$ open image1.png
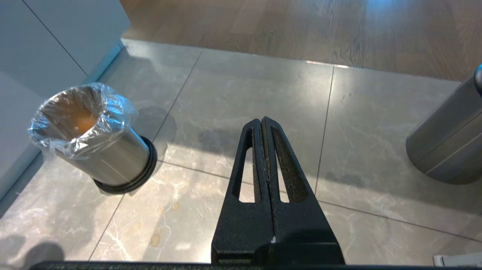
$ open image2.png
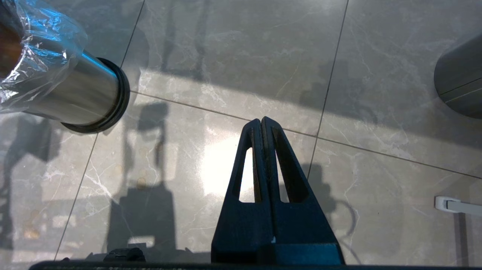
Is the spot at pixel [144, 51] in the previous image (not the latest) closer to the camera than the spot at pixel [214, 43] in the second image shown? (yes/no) No.
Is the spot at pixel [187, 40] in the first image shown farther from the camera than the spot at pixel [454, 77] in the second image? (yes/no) Yes.
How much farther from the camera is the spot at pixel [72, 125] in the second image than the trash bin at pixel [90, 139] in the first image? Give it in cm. 9.6 centimetres.
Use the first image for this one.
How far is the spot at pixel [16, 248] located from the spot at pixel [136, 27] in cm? 105.4 centimetres.
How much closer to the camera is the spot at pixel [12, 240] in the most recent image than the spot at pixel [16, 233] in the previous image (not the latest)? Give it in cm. 9.9 centimetres.
